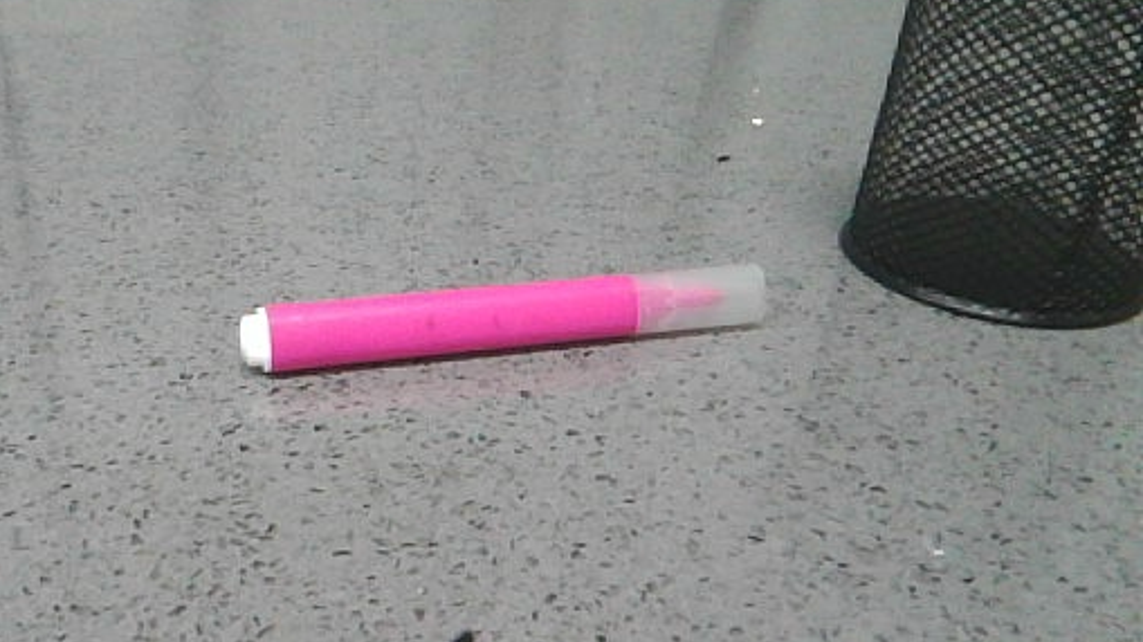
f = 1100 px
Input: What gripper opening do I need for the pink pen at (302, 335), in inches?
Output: ~0.6 inches
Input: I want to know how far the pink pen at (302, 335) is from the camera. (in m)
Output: ~0.255 metres
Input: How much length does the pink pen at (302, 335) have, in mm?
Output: ~132 millimetres
